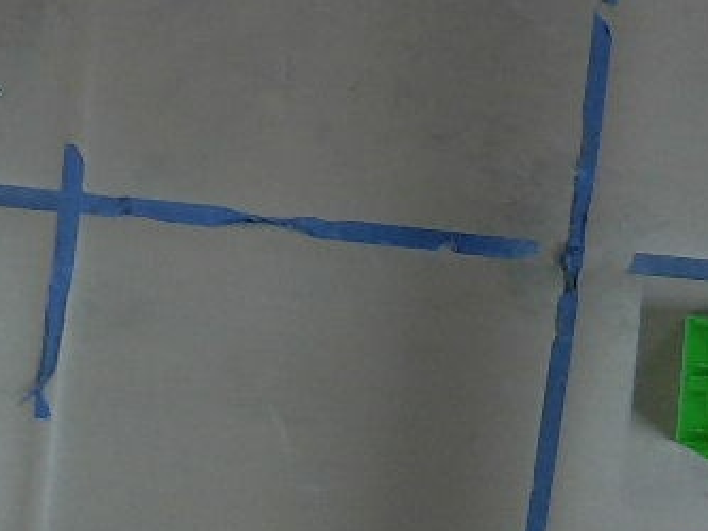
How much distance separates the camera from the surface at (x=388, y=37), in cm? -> 45.9
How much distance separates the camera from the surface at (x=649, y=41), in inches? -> 18.9
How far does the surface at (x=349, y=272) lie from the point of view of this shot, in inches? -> 18.3
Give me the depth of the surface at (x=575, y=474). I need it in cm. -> 49.4
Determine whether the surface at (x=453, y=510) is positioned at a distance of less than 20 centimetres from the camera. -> No
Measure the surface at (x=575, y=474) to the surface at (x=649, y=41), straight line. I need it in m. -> 0.210
